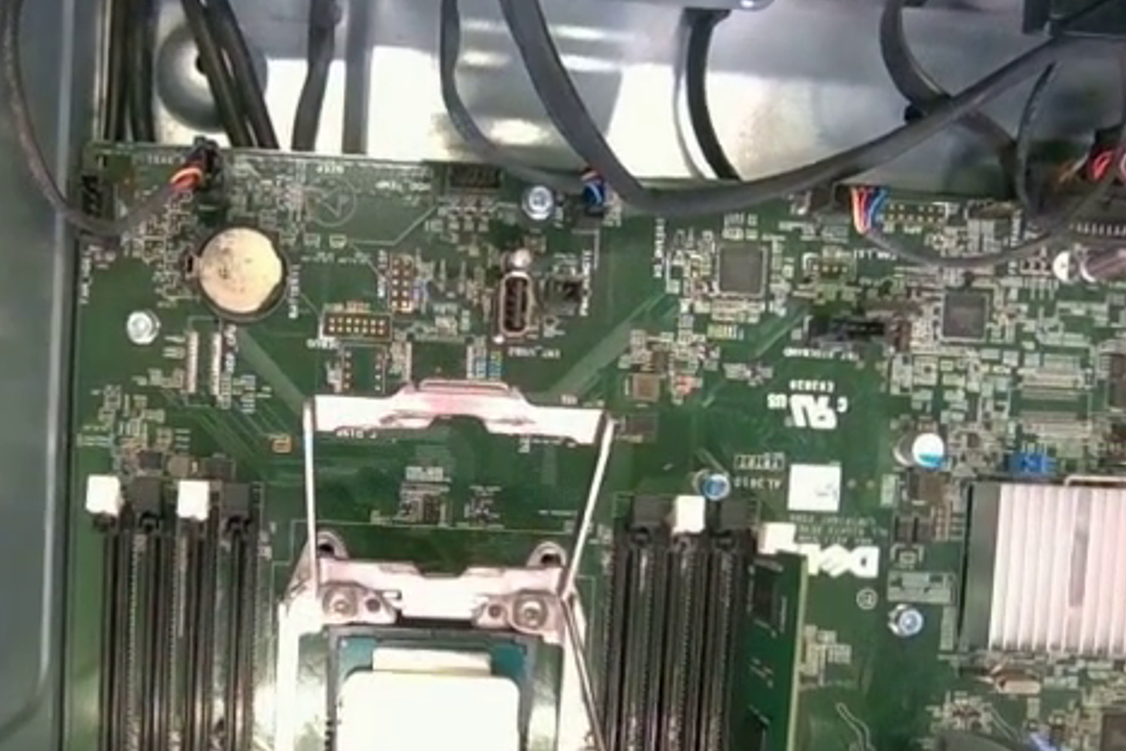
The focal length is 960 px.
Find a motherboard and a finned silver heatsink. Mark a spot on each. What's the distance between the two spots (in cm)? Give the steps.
Motherboard: at (448, 446), depth ≈ 23.9 cm
Finned silver heatsink: at (1064, 569), depth ≈ 23.4 cm
Offset in the image plane ≈ 15.6 cm
Depth offset = 23.9 − 23.4 = 0.5 cm
Distance = √(offset in the image plane² + depth offset²) = √(15.6² + 0.5²) = 15.6 cm
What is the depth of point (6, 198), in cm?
19.6
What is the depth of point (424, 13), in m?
0.247
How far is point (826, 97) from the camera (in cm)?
25.1
